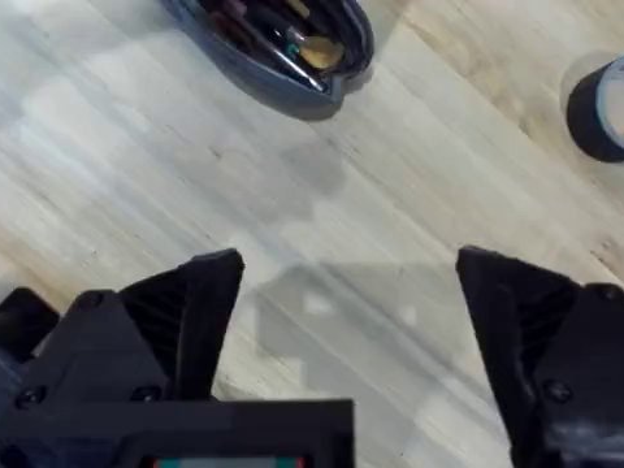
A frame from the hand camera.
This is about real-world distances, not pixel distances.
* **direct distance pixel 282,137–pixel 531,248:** 26 cm
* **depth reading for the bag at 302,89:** 40 cm
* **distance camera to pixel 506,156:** 45 cm
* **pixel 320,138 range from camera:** 44 cm
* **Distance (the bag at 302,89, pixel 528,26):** 24 cm
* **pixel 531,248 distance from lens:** 45 cm
